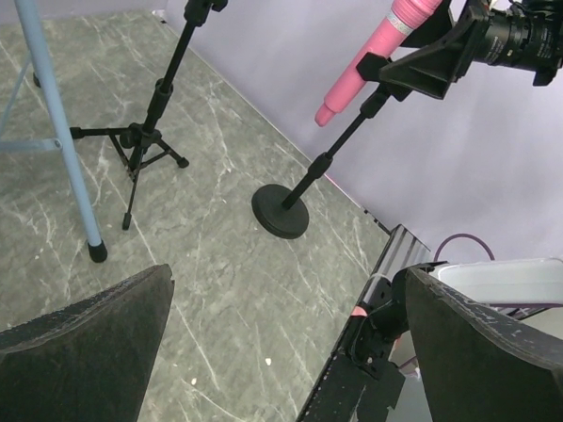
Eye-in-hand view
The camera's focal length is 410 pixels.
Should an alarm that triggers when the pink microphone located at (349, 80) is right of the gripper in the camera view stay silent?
no

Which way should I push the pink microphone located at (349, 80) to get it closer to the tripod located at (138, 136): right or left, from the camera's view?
left

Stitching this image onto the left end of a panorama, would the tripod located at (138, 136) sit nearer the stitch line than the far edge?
no

